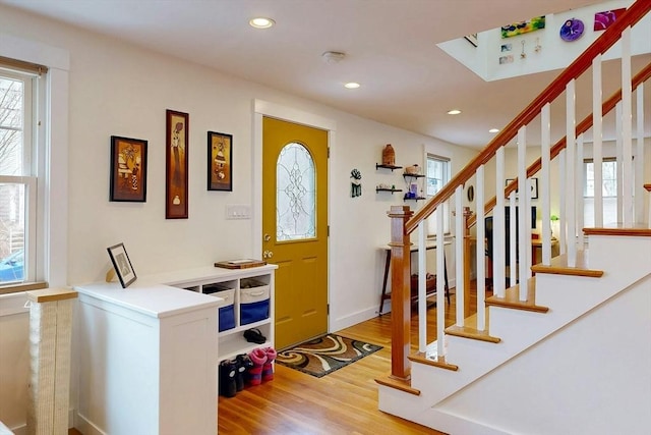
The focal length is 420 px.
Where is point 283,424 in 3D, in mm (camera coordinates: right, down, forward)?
(-249, 1219, 2451)

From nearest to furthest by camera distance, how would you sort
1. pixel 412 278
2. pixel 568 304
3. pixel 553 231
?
1. pixel 568 304
2. pixel 412 278
3. pixel 553 231

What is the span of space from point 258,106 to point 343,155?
4.00 feet

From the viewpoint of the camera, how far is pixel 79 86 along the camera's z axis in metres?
2.42

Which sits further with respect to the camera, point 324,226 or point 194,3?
point 324,226

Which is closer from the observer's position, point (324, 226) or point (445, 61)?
point (445, 61)

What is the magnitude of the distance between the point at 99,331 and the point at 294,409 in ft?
4.10

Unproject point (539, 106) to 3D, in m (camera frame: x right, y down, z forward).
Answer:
(1.04, -0.54, 2.01)

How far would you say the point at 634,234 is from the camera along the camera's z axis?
1.78m

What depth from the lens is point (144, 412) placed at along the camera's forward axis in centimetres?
196

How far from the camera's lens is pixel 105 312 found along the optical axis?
221 cm

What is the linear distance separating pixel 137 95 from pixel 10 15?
2.37 ft

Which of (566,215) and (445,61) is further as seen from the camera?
(445,61)

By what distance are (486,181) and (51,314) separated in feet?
21.9

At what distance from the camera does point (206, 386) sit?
2096 mm

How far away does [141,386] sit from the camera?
1977 mm

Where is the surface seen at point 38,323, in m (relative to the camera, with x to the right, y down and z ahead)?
(-1.43, 0.53, 2.07)

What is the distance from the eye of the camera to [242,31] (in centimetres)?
242

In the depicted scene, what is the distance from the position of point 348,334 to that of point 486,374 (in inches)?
83.4

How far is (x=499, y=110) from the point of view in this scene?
4.31 metres

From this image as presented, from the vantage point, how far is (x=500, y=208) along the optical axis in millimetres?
2174

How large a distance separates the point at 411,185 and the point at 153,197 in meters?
3.60

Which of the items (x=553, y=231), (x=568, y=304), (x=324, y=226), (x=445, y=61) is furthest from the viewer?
(x=553, y=231)
